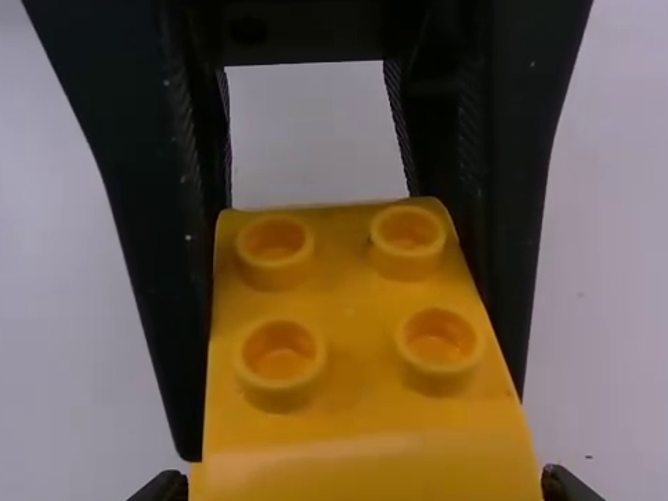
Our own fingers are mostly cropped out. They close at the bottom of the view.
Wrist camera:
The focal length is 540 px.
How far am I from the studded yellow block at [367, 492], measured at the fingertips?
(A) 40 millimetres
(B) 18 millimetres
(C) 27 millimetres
(A) 40 millimetres
